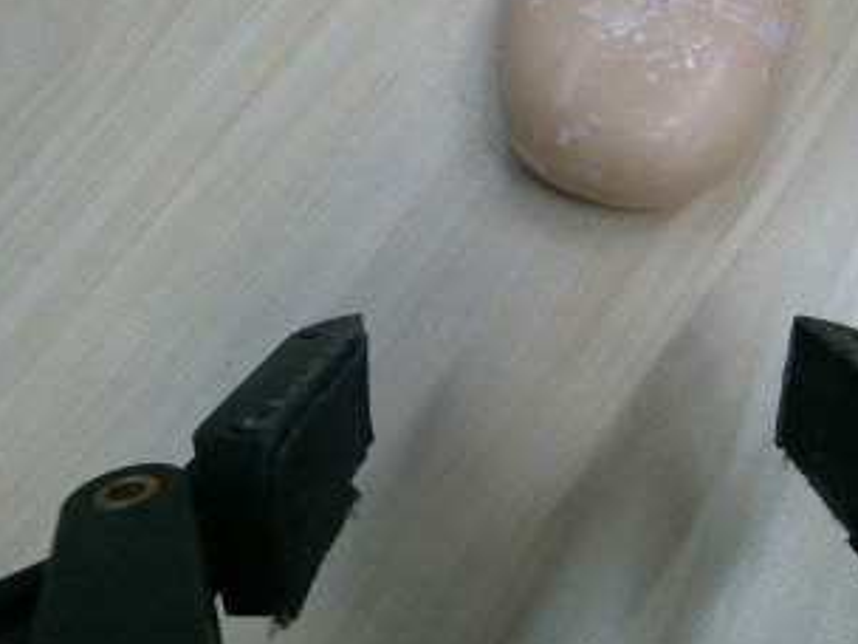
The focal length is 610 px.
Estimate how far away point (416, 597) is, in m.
0.115
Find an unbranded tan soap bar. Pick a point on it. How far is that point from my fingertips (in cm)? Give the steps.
Where the fingertips would meet: pixel (577, 351), depth ≈ 11.2 cm
Unbranded tan soap bar: pixel (639, 55), depth ≈ 11.0 cm
Ahead = object depth - fingertip depth = 11.0 - 11.2 = -0.2 cm
Right of the fingertips ≈ 1.1 cm
Down from the fingertips ≈ -5.4 cm
Distance = √(ahead² + right² + down²) = √((-0.2)² + 1.1² + (-5.4)²) = 5.5 cm
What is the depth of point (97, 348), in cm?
12.5
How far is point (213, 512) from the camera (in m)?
0.065
